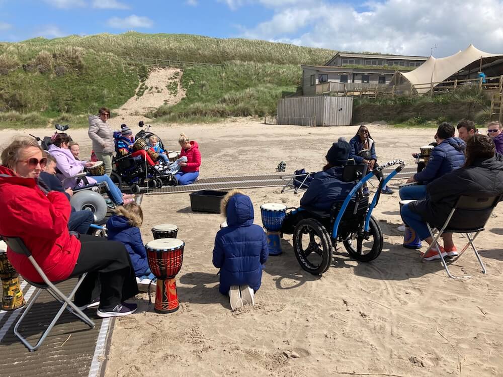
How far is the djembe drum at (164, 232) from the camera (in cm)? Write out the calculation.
Edge pixels: (151, 231), (178, 230)
Physical size ≈ 28.0 cm
Apparent size = √((178 - 151)² + (231 - 230)²) = 27 px
Focal length ≈ 380 px
Distance = focal length · physical size / apparent size = 380 · 28.0 / 27 = 394.1 cm
